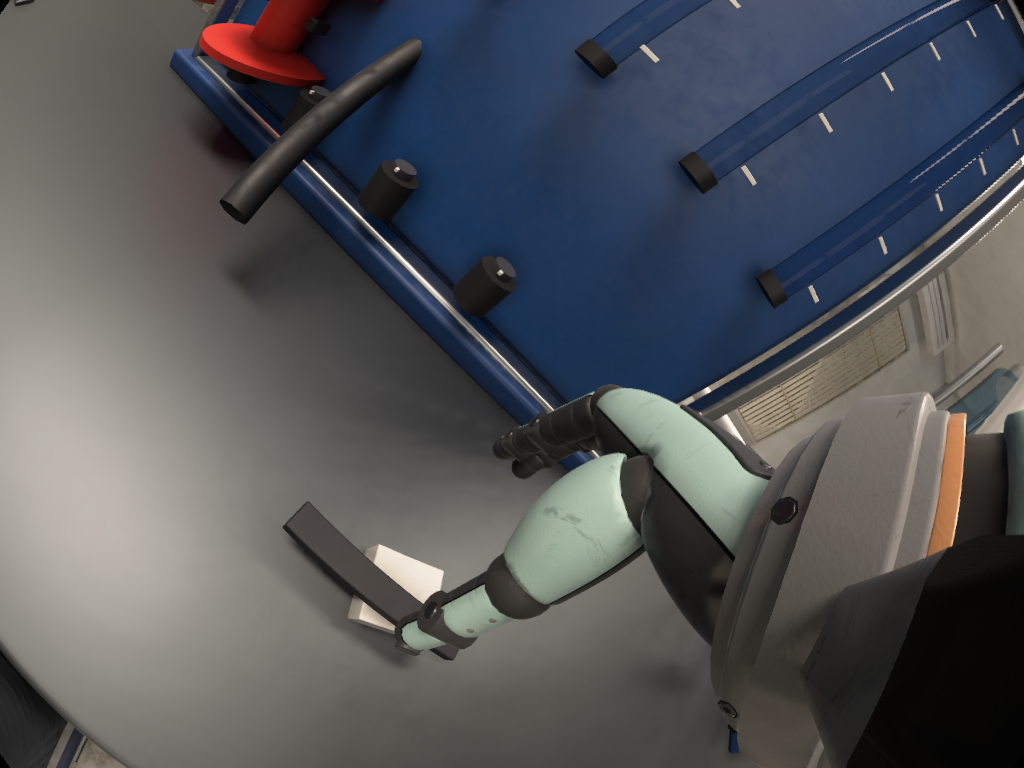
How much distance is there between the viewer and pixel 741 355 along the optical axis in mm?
575

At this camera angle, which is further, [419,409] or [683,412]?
[419,409]

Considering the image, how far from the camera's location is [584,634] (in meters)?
0.532

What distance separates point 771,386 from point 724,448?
0.614 metres

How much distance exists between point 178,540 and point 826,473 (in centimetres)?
42.0

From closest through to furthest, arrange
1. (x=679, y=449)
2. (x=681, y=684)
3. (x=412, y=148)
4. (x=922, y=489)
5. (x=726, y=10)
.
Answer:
1. (x=922, y=489)
2. (x=679, y=449)
3. (x=726, y=10)
4. (x=412, y=148)
5. (x=681, y=684)

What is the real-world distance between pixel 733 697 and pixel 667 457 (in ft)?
0.154

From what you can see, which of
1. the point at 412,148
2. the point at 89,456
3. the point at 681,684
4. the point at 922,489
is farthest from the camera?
the point at 681,684

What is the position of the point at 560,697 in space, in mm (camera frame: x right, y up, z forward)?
(72, -466, 429)

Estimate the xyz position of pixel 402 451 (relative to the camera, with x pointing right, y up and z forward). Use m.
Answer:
(-0.145, -0.089, 0.485)

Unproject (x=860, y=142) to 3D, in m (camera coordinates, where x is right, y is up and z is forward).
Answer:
(0.527, 0.365, 0.316)

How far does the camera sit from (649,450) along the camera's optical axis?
7.7 cm

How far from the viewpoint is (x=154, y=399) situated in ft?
0.883

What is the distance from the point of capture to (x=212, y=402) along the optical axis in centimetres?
32.2

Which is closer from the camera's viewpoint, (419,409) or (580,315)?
(419,409)

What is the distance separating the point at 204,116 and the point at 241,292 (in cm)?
48.4

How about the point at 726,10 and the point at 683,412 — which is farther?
the point at 726,10

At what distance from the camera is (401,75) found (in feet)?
1.477

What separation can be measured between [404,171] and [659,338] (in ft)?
1.583

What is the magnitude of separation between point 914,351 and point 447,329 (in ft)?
20.400

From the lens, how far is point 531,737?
359 mm

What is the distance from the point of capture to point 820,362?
143.38 inches

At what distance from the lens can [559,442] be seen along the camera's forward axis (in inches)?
5.58
